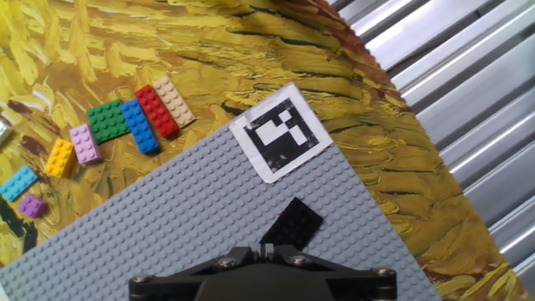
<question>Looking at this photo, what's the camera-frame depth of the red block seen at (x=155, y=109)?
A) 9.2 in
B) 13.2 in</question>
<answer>B</answer>
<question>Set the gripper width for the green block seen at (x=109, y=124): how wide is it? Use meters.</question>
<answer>0.029 m</answer>
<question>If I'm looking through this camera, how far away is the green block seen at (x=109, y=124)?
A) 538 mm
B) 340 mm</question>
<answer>B</answer>
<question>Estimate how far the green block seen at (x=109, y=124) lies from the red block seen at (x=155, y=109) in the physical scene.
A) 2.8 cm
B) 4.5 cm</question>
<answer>B</answer>
